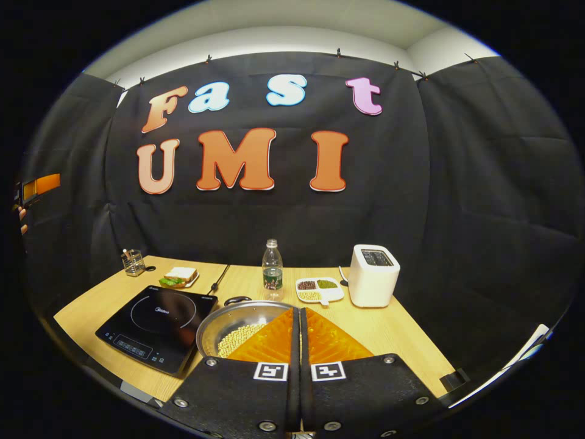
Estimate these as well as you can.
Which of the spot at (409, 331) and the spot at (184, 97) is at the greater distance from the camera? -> The spot at (184, 97)
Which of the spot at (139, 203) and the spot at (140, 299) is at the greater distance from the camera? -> The spot at (139, 203)
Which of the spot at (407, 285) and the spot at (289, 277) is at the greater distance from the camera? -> The spot at (407, 285)
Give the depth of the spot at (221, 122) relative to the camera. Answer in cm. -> 73.3 centimeters
